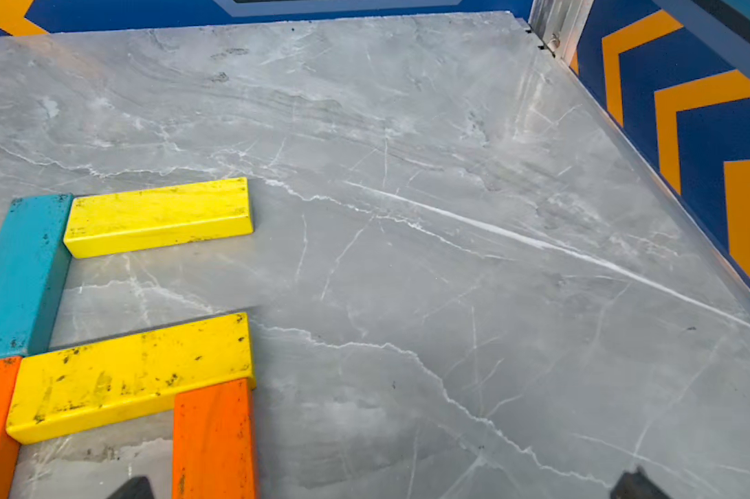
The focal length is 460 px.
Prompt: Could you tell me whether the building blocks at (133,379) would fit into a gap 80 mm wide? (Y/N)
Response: Y.

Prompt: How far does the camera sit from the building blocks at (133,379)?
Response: 186 mm.

